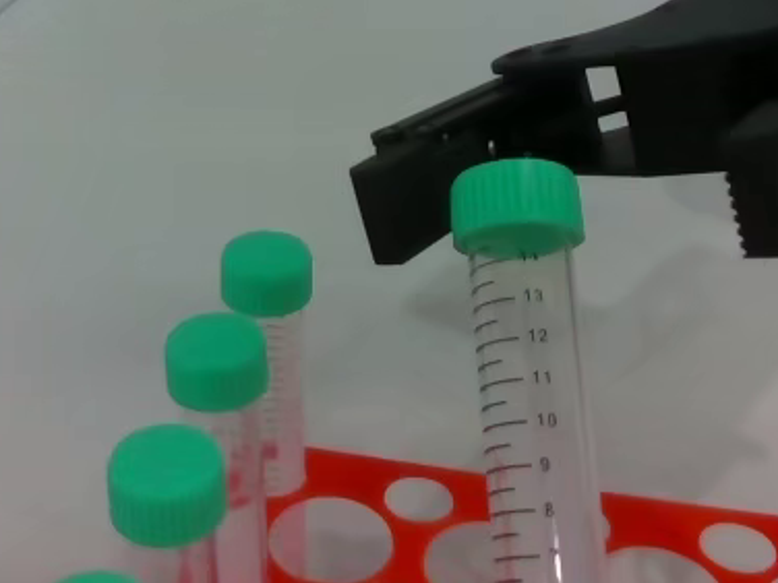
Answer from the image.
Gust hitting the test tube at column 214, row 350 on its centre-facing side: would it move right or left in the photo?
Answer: left
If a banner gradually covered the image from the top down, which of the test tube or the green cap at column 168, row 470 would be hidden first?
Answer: the test tube
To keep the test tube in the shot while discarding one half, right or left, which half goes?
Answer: right
